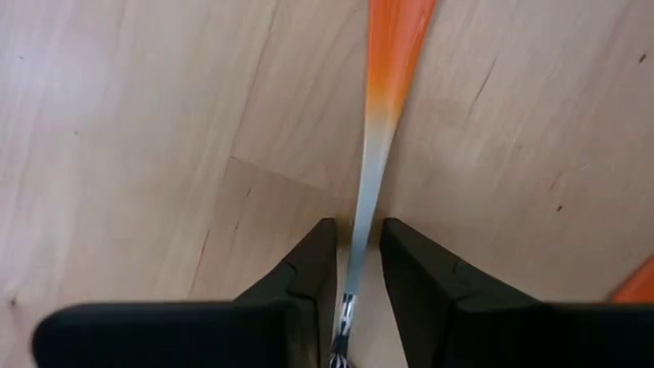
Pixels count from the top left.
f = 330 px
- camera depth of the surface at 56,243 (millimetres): 115
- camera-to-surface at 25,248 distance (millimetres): 117
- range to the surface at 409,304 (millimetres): 83
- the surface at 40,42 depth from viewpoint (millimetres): 103
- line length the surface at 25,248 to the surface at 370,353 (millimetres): 126
